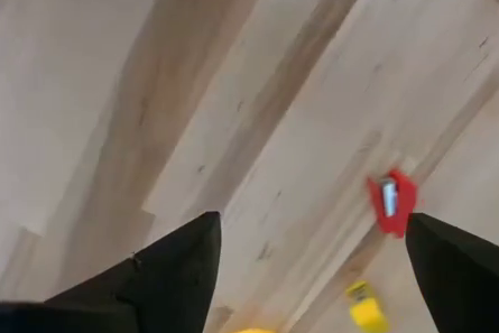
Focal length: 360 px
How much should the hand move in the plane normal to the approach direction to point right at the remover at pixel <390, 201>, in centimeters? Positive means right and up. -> [+5.5, -3.5]
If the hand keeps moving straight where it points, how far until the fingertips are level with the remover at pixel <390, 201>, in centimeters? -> 10.1
